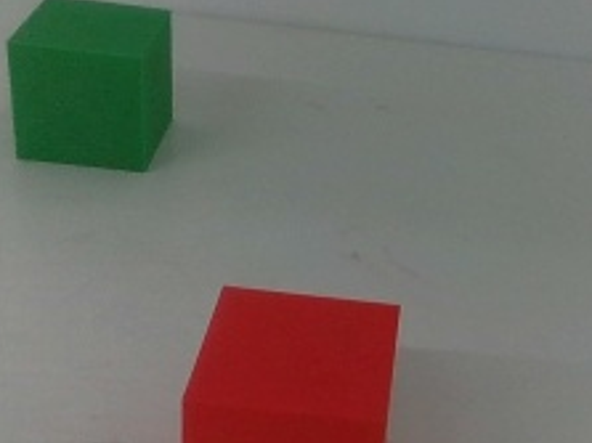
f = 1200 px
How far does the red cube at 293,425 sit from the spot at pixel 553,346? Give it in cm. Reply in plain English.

Going straight from the spot at pixel 553,346 to the red cube at 293,425 covers 14.7cm.

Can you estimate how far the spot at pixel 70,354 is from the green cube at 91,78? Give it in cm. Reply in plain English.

In the real scene, the green cube at 91,78 and the spot at pixel 70,354 are separated by 13.3cm, point to point.

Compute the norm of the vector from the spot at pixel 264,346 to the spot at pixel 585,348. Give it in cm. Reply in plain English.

The distance from the spot at pixel 264,346 to the spot at pixel 585,348 is 14.7cm.

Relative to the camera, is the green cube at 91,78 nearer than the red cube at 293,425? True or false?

False.

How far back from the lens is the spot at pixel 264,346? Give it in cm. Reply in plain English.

The distance from the camera to the spot at pixel 264,346 is 32.1cm.

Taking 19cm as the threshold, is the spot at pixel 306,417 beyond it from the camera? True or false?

True.

